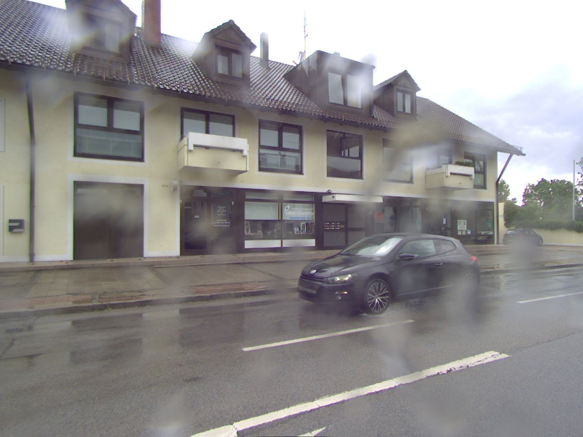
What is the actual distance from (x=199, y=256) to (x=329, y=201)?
272 inches

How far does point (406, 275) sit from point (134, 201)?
405 inches

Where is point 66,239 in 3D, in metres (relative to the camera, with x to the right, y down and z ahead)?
(-7.52, 0.67, 12.10)

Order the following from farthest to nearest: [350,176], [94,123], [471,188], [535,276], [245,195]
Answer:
[471,188] → [350,176] → [245,195] → [94,123] → [535,276]

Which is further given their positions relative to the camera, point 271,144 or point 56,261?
point 271,144

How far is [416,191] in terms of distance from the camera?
19869mm

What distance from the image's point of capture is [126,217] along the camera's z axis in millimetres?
12979

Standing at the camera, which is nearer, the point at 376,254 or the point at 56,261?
the point at 376,254

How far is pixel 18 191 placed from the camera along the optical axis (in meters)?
11.5

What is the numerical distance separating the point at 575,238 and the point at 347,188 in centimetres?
2415

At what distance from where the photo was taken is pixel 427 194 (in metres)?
20.3

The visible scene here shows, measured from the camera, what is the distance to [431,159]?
21.0 meters

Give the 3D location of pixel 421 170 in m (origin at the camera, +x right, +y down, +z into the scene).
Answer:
(7.32, -2.62, 20.10)

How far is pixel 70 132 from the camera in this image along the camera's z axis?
39.9 feet

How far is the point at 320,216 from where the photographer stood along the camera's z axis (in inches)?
662

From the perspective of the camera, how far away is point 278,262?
13374 mm

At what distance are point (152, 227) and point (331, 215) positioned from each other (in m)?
7.99

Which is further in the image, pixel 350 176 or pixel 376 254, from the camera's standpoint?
pixel 350 176

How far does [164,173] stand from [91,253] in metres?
3.67

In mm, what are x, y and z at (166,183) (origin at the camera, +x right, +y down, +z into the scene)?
(-4706, -1259, 13585)

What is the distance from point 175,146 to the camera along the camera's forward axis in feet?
45.1

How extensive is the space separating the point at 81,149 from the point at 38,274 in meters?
4.75

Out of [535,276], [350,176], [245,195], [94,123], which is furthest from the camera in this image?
[350,176]
